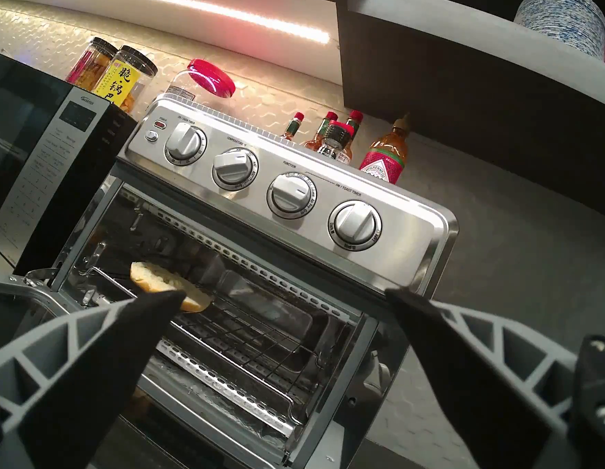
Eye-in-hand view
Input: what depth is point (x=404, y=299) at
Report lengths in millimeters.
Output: 106 mm
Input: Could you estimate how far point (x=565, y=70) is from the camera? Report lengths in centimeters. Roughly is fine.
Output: 40 cm
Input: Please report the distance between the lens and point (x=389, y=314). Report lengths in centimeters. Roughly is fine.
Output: 32 cm
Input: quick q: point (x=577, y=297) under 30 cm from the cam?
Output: no
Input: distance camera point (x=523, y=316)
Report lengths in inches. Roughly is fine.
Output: 25 in
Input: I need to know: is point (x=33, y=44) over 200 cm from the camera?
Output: no
